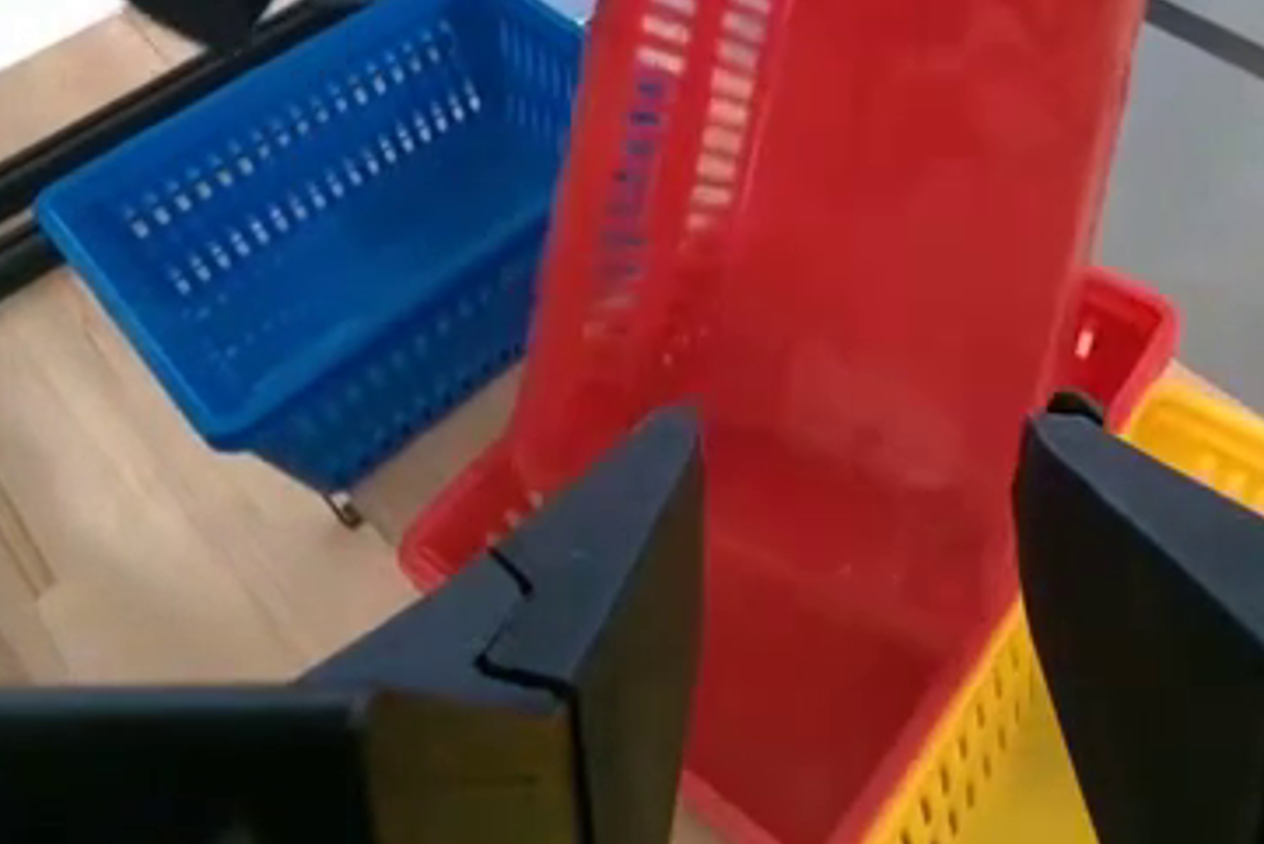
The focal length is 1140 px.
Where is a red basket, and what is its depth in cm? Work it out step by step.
Position in the image: (866, 22)
Edge pixels: (556, 231), (1066, 354)
Apparent size = √((1066 - 556)² + (354 - 231)²) = 525 px
True size ≈ 13.8 cm
Distance = focal length · true size / apparent size = 1140 · 13.8 / 525 = 30.0 cm
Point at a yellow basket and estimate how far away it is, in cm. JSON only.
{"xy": [985, 817], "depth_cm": 38.4}
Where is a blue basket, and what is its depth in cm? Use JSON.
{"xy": [299, 236], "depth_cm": 38.5}
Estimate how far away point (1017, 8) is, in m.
0.299
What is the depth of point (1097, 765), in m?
0.086
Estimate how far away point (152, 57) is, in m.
0.668
